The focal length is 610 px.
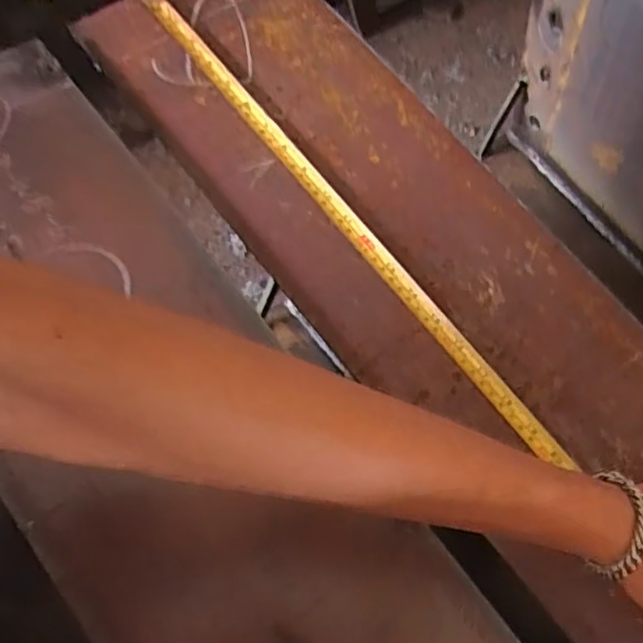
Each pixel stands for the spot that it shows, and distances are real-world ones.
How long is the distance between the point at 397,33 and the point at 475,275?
1.651 metres

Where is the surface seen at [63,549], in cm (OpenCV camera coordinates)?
(-14.1, 13.3, 36.3)

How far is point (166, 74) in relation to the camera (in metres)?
0.539

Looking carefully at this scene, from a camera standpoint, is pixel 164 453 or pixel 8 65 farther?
pixel 8 65

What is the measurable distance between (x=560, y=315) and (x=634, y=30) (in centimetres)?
56.1

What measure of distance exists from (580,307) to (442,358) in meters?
0.104

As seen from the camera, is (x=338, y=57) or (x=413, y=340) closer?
(x=413, y=340)

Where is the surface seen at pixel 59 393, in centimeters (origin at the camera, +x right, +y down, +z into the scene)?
(-8.0, 2.6, 21.5)

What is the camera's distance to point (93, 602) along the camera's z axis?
1.138 feet

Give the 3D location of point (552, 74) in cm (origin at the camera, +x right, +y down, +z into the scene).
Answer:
(37.0, -37.8, 97.7)

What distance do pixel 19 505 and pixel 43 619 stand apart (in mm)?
296

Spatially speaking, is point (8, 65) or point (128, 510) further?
point (8, 65)

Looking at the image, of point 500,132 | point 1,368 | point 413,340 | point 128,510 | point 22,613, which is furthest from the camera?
point 500,132

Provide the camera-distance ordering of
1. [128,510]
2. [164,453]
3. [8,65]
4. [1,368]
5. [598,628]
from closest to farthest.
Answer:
[1,368] < [164,453] < [598,628] < [128,510] < [8,65]

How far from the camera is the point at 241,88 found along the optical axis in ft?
1.724

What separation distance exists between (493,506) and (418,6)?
2.072 m

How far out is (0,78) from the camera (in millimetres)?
507

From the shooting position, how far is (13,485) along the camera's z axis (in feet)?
1.221

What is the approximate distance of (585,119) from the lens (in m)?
0.963

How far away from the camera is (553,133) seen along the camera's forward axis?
3.468 ft

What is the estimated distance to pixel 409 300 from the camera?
431 mm

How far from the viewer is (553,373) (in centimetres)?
38.9

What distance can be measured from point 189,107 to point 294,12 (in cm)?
10.8
